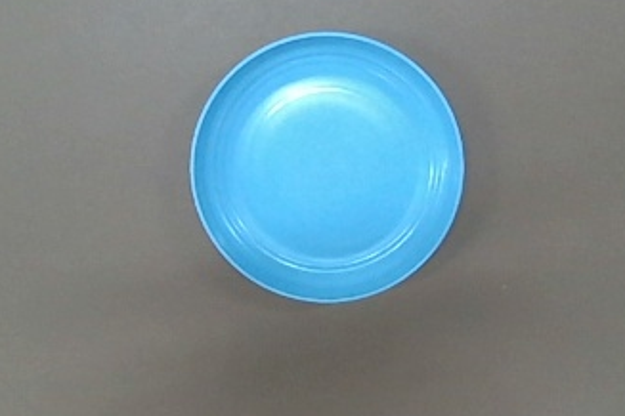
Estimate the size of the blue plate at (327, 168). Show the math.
Real size ≈ 19.6 cm
Opposite edges: (192, 167), (463, 167)
Size in pixels = 463 − 192 = 271 px
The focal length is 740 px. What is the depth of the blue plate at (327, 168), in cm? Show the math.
Depth = focal length × real size ÷ size in pixels = 740 × 19.6 ÷ 271 = 53.5 cm
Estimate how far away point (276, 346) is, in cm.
58.0
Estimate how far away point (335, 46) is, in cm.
52.9
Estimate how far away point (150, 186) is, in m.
0.558
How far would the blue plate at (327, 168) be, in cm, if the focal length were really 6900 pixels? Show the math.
Depth = focal length × real size ÷ size in pixels = 6900 × 19.6 ÷ 271 = 499.0 cm
